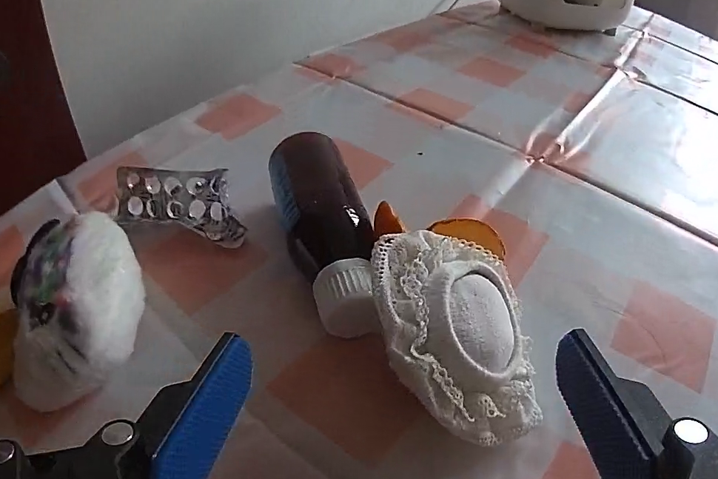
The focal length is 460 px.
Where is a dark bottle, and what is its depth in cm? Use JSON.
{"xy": [320, 206], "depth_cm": 20.6}
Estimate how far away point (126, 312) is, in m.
0.16
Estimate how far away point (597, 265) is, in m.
0.24
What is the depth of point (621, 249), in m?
0.25
